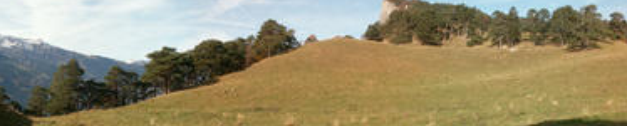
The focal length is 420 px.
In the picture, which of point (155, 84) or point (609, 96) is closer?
point (609, 96)

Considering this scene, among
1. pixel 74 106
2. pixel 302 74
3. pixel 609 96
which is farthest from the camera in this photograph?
pixel 74 106

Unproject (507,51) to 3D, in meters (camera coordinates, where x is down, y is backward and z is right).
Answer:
(-2.02, -74.69, 33.63)

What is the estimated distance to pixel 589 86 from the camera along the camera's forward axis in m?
29.7

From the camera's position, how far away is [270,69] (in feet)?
197

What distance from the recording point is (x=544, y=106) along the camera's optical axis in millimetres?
23353

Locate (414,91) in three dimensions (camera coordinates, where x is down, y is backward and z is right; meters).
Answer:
(2.61, -38.51, 9.18)

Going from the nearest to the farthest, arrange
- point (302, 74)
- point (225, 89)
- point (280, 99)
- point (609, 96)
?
point (609, 96), point (280, 99), point (225, 89), point (302, 74)

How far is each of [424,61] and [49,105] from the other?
6263cm

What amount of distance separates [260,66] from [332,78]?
17.7 metres

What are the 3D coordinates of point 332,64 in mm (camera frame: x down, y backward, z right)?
(257, -61874, 2730)

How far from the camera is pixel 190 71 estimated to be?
73.6m

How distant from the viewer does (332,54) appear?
2749 inches

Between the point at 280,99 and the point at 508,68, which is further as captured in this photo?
the point at 508,68

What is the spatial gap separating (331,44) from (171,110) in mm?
49678

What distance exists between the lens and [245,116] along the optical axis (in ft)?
88.4

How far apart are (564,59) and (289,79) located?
35227mm

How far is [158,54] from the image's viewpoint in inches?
2732

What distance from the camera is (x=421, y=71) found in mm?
55332

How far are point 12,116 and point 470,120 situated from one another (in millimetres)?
22417

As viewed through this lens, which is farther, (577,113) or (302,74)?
(302,74)

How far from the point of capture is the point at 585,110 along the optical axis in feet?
65.3

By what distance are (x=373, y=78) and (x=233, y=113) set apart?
81.9 ft
